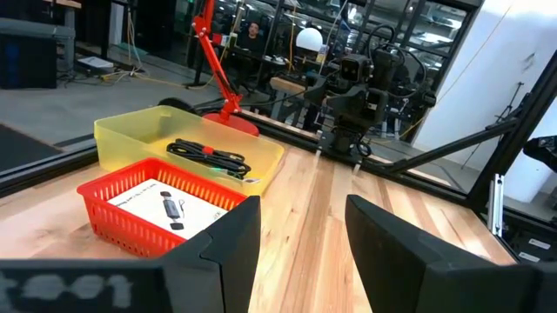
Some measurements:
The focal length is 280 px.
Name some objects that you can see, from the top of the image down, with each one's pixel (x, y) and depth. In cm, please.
1. red desk lamp: [201, 24]; 68.4 cm
2. yellow plastic bin: [124, 140]; 38.4 cm
3. black cable bundle: [234, 165]; 49.4 cm
4. white paper sheet: [147, 200]; 32.2 cm
5. red plastic basket: [141, 237]; 27.1 cm

